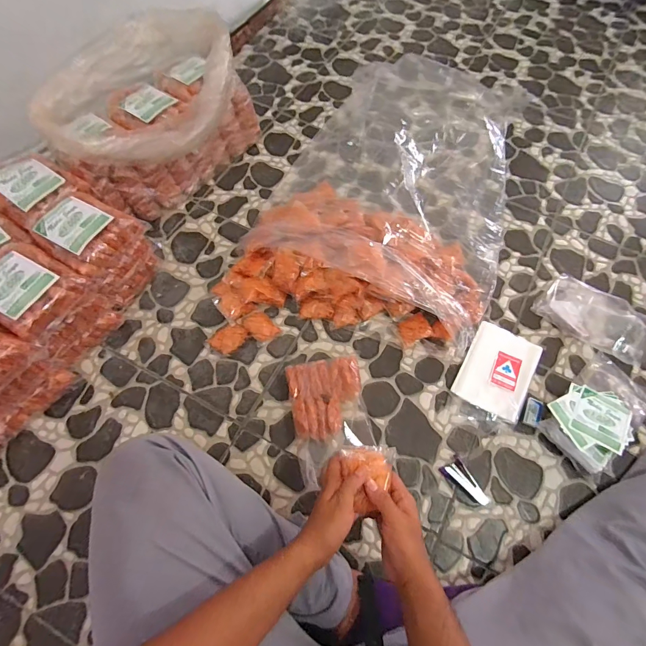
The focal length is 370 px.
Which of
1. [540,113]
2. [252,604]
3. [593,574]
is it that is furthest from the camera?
[540,113]

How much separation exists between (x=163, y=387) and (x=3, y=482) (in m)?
0.297

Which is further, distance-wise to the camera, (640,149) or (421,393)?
(640,149)

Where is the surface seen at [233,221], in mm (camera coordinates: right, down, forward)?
(-214, -242, 931)

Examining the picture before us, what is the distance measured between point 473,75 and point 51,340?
4.338 feet

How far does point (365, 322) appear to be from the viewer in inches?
31.54

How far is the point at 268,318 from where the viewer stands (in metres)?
0.800

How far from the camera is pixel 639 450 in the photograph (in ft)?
2.179

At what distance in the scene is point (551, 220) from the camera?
0.922m

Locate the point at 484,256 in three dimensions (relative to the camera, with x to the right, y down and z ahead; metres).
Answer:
(0.360, -0.144, 0.813)

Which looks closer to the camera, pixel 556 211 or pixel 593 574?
pixel 593 574

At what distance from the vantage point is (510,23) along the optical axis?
52.55 inches

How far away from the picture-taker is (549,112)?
3.659 ft

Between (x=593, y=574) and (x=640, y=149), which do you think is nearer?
(x=593, y=574)

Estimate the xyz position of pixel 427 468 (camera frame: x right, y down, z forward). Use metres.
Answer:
(0.198, 0.273, 0.658)

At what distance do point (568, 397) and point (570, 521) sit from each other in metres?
0.218

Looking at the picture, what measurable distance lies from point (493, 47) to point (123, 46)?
1122 millimetres

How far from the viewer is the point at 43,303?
61.7 centimetres

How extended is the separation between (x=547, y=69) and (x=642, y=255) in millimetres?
723

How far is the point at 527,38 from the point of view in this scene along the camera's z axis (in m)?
1.277

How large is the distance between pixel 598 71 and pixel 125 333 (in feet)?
5.170

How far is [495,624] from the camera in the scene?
0.455 m

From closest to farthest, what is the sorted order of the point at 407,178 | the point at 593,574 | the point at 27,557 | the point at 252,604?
1. the point at 252,604
2. the point at 593,574
3. the point at 27,557
4. the point at 407,178
